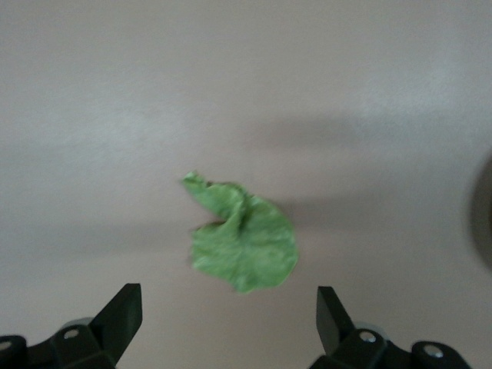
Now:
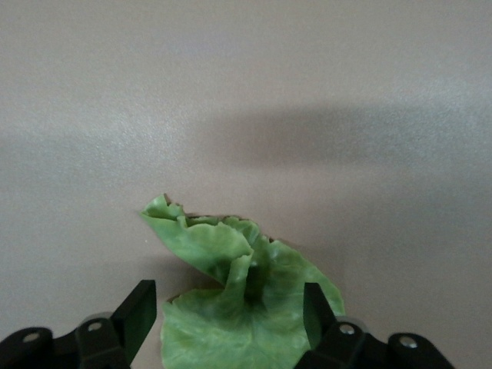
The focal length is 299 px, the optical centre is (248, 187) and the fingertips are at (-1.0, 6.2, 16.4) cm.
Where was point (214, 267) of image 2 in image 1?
[221, 210]
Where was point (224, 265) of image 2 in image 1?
[227, 209]
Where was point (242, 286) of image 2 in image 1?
[236, 221]
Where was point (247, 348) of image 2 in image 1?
[239, 255]
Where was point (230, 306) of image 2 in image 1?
[230, 232]
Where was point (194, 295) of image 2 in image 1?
[209, 226]
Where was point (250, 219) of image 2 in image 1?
[242, 184]
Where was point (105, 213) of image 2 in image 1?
[160, 181]
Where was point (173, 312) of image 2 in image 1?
[197, 237]
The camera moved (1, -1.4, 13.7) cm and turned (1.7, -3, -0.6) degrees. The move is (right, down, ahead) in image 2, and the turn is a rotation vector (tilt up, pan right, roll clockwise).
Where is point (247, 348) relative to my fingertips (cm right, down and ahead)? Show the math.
Match in image 1: (239, 255)
Lens distortion: small
Corrected for the turn = (239, 255) rotated by (-1.7, 3, 0.6) degrees = (254, 264)
Parallax in y = 264 − 348 = -84 px
Pixels from centre = 264 − 187 = 77 px
Depth = (focal length × move down − pixels from centre × move ahead) ÷ parallax = (299 × (-1.4) − 77 × 13.7) ÷ (-84) = (-418.6 − 1054.9) ÷ (-84) = -1473.5 ÷ (-84) = 17.5 cm
Right of the camera = (x − centre x) × depth ÷ focal length = (247 − 248) × 17.5 ÷ 299 = -0.1 cm
Down from the camera = (y − centre y) × depth ÷ focal length = (348 − 187) × 17.5 ÷ 299 = 9.4 cm
From the fingertips = (right, down, depth) − fingertips = (-0.1, 9.4, 17.5) − (-1.0, 6.2, 16.4) = (0.9, 3.2, 1.1) cm
Is that point where the fingertips would close? no
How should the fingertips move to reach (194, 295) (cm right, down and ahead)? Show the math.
Match in image 1: (209, 226)
Lens distortion: small
Corrected for the turn = (209, 226) rotated by (-1.7, 3, 0.6) degrees = (224, 234)
Parallax in y = 234 − 295 = -61 px
Pixels from centre = 234 − 187 = 47 px
Depth = (focal length × move down − pixels from centre × move ahead) ÷ parallax = (299 × (-1.4) − 47 × 13.7) ÷ (-61) = (-418.6 − 643.9) ÷ (-61) = -1062.5 ÷ (-61) = 17.4 cm
Right of the camera = (x − centre x) × depth ÷ focal length = (194 − 248) × 17.4 ÷ 299 = -3.1 cm
Down from the camera = (y − centre y) × depth ÷ focal length = (295 − 187) × 17.4 ÷ 299 = 6.3 cm
From the fingertips = (right, down, depth) − fingertips = (-3.1, 6.3, 17.4) − (-1.0, 6.2, 16.4) = (-2.1, 0.1, 1.0) cm
Is that point where the fingertips would close? maybe
